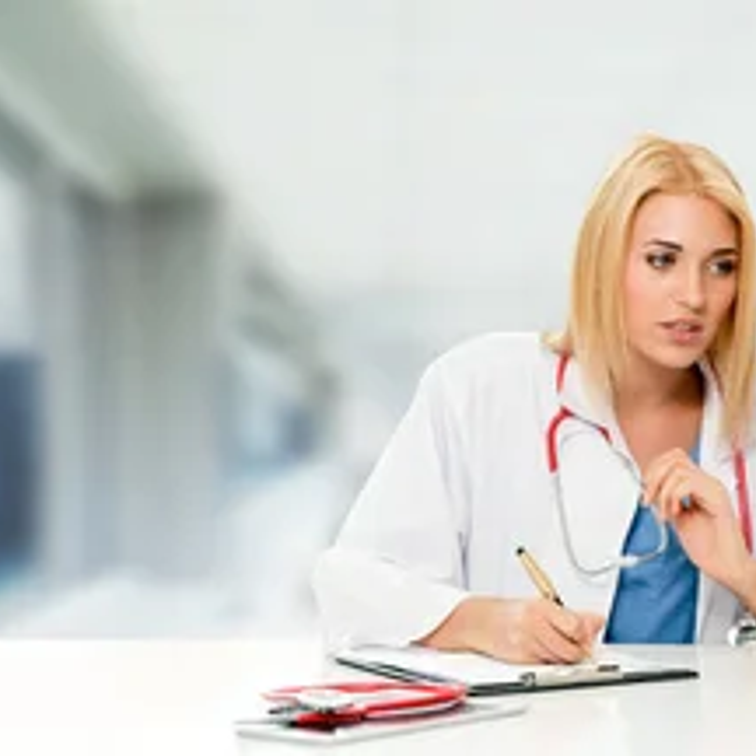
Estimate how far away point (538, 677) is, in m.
1.80
